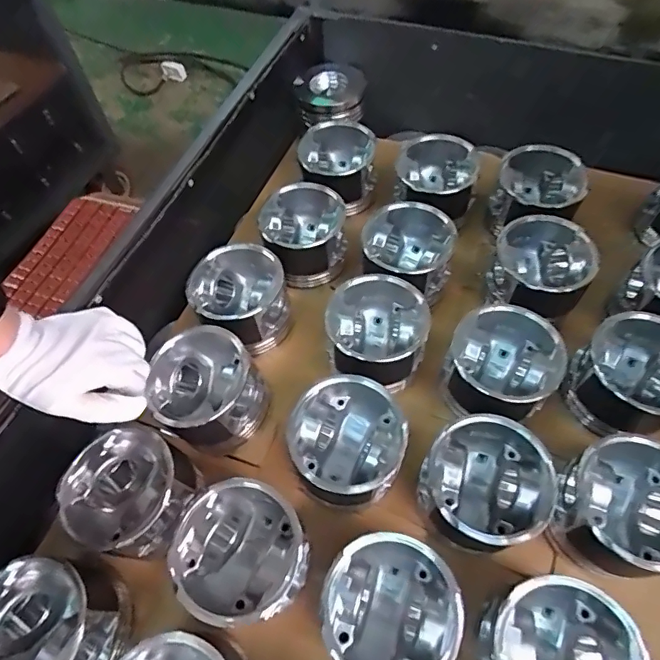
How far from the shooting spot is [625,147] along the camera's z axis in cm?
75.0

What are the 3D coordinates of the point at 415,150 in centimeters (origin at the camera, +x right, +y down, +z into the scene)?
(12.1, -25.3, 68.8)

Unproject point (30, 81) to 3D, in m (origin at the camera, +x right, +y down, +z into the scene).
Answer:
(-0.724, -0.601, 1.178)

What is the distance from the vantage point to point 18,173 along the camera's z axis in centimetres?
124.2

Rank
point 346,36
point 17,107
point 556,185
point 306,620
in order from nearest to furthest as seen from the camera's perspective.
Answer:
point 306,620
point 556,185
point 346,36
point 17,107

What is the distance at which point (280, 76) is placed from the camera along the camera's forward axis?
75.8 cm

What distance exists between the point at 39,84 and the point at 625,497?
1.443m

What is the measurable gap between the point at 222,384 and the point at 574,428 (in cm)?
38.8

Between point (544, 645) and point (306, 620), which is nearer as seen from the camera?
point (544, 645)

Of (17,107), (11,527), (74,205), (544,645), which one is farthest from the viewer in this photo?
(17,107)

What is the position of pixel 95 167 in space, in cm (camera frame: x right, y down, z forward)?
(-62.0, -43.1, 128.8)

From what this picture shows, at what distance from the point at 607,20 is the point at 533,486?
1.851 meters

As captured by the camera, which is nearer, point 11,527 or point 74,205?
point 11,527

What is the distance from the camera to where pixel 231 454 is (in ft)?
1.791

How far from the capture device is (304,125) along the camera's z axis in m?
0.775

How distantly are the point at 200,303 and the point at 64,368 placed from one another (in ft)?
0.569

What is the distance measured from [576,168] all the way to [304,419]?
461mm

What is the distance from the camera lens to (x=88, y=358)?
0.426 metres

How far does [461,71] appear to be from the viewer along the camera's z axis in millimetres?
705

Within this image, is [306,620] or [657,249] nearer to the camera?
[306,620]

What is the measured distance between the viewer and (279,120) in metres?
0.790

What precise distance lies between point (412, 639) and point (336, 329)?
0.294m

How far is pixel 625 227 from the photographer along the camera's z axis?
685 millimetres
